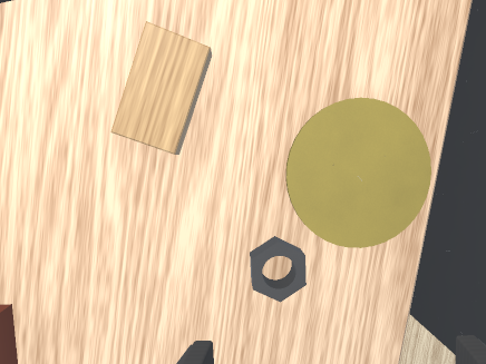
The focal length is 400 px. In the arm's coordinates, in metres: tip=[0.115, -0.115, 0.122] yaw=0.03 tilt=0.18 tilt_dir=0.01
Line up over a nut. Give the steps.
Nut: pixel (284, 283)
Spot straight below the gripper: (286, 262)
Gap right in the image ≈ -0.002 m
Gap up in the image ≈ -0.009 m
Image right, in the arm's axes = (cos(yaw), sin(yaw)) = (cos(0.03), sin(0.03)) = (1.000, 0.030)
Image up, in the arm's axes = (-sin(yaw), cos(yaw)) = (-0.030, 1.000)
Move = gap right · image right + gap up · image up = -0.002 · (1.000, 0.030) + (-0.009) · (-0.030, 1.000) = (-0.002, -0.009) m
Target = tip + move = (0.115, -0.115) + (-0.002, -0.009) = (0.113, -0.124) m
Distance to move = √((-0.002)² + (-0.009)²) = 0.009 m
Lined up before the move (within 0.02 m)? 0.009 < 0.02, so yes
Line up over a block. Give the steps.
Block: pixel (162, 89)
Spot straight below the gripper: (286, 262)
Gap right in the image ≈ -0.064 m
Gap up in the image ≈ 0.105 m
Image right, in the arm's axes = (cos(yaw), sin(yaw)) = (cos(0.03), sin(0.03)) = (1.000, 0.030)
Image up, in the arm's axes = (-sin(yaw), cos(yaw)) = (-0.030, 1.000)
Move = gap right · image right + gap up · image up = -0.064 · (1.000, 0.030) + 0.105 · (-0.030, 1.000) = (-0.067, 0.103) m
Target = tip + move = (0.115, -0.115) + (-0.067, 0.103) = (0.048, -0.012) m
Distance to move = √((-0.067)² + 0.103²) = 0.123 m
Lined up before the move (within 0.02 m)? 0.123 ≥ 0.02, so no
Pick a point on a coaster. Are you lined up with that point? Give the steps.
Coaster: pixel (358, 172)
Spot straight below the gripper: (286, 262)
Gap right in the image ≈ 0.048 m
Gap up in the image ≈ 0.056 m
Image right, in the arm's axes = (cos(yaw), sin(yaw)) = (cos(0.03), sin(0.03)) = (1.000, 0.030)
Image up, in the arm's axes = (-sin(yaw), cos(yaw)) = (-0.030, 1.000)
Move = gap right · image right + gap up · image up = 0.048 · (1.000, 0.030) + 0.056 · (-0.030, 1.000) = (0.046, 0.057) m
Target = tip + move = (0.115, -0.115) + (0.046, 0.057) = (0.161, -0.058) m
Distance to move = √(0.046² + 0.057²) = 0.073 m
Lined up (within 0.02 m)? 0.073 ≥ 0.02, so no
